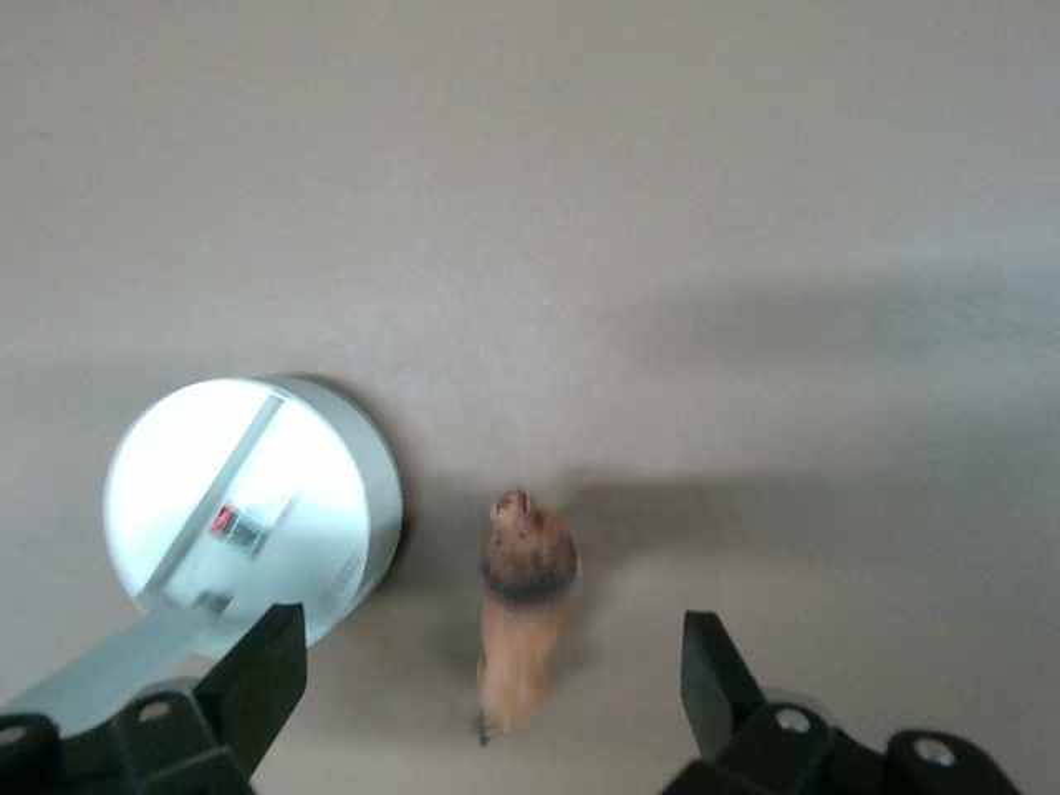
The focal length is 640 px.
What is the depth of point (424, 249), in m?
0.275
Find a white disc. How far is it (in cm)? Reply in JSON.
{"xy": [250, 499], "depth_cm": 26.9}
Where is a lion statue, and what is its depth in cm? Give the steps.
Position in the image: (525, 621)
Opposite edges: (481, 614), (565, 617)
Size in pixels = √((565 − 481)² + (617 − 614)²) = 84 px
Physical size ≈ 2.9 cm
Depth = focal length × physical size ÷ size in pixels = 640 × 2.9 ÷ 84 = 22.1 cm
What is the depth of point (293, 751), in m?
0.305
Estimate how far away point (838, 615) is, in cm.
26.1
